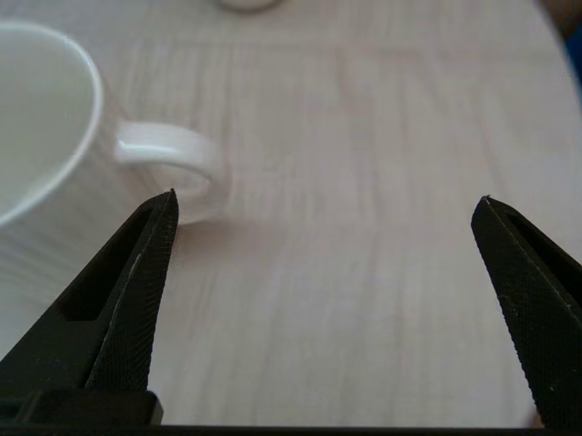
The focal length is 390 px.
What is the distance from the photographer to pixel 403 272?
0.647 feet

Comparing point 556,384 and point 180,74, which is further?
point 180,74

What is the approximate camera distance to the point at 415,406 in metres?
0.171

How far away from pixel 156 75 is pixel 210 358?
0.180 m

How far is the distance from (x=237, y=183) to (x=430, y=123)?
0.121 metres

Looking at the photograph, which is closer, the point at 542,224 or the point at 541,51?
the point at 542,224

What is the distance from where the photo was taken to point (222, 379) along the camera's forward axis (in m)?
0.181

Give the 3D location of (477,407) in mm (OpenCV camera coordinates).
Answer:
(83, 84, 168)

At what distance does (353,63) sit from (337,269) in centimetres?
14.1

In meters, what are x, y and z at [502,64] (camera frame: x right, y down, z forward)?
(0.139, -0.101, 0.250)

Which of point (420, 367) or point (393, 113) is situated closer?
point (420, 367)

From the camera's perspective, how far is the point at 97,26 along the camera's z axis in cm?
26.8

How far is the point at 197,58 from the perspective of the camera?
0.259 m

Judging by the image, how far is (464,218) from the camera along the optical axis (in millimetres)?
207

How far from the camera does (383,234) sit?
0.677 ft

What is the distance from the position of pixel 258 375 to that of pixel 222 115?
0.152 metres

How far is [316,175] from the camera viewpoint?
0.730 ft
